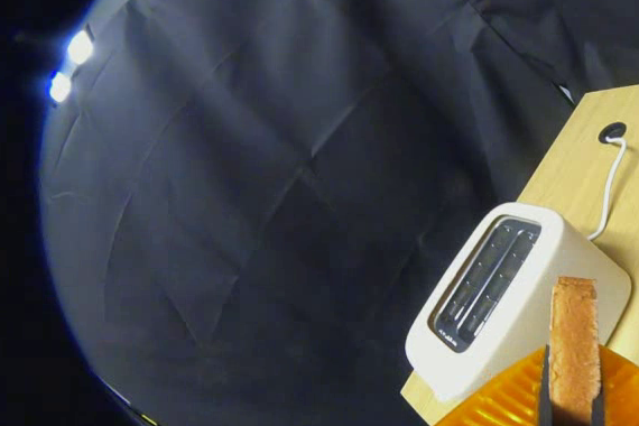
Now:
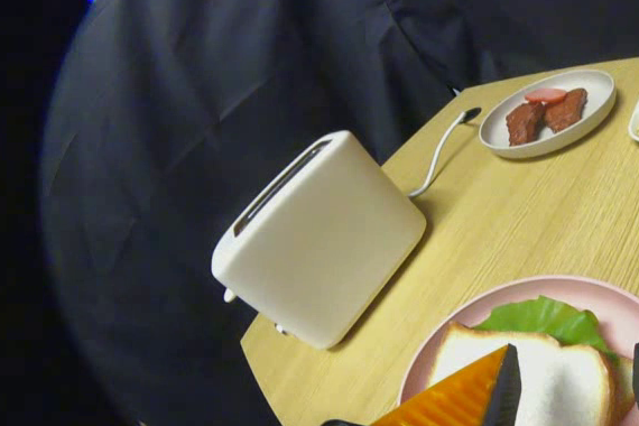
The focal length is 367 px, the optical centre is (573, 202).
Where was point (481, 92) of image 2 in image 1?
[610, 100]
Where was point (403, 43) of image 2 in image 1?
[498, 44]
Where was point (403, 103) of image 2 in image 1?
[509, 107]
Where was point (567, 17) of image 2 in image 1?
out of view
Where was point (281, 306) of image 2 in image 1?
hidden
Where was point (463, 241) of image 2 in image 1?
out of view
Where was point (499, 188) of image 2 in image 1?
out of view
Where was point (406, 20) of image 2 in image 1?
[496, 19]
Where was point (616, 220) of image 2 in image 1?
out of view
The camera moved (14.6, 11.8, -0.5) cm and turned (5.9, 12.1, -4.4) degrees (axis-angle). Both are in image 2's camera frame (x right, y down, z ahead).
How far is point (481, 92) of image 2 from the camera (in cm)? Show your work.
Same point in image 1: (610, 100)
Lens distortion: too large to triangulate
Estimated depth ~ 78.6 cm
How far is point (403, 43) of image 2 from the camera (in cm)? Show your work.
Same point in image 1: (498, 44)
Lens distortion: too large to triangulate
Estimated depth ~ 97.8 cm
